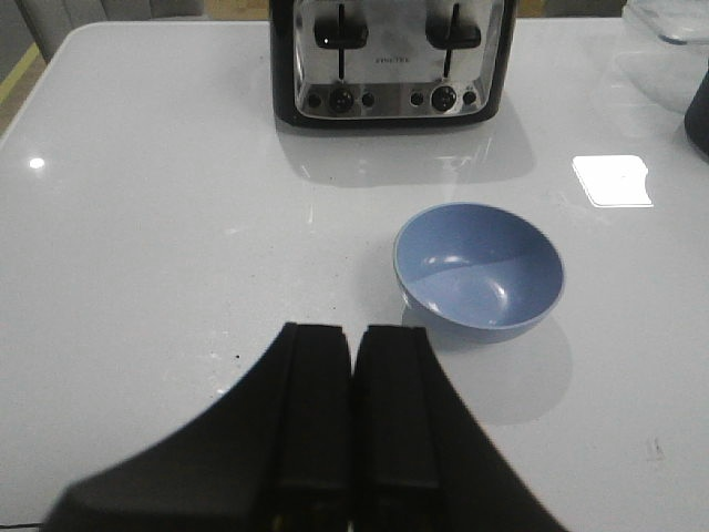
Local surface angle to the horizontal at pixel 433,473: 30 degrees
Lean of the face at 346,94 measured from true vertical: 26 degrees
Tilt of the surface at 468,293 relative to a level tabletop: 5 degrees
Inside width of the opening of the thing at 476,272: 13 cm
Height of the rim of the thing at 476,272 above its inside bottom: 5 cm
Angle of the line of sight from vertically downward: 41 degrees
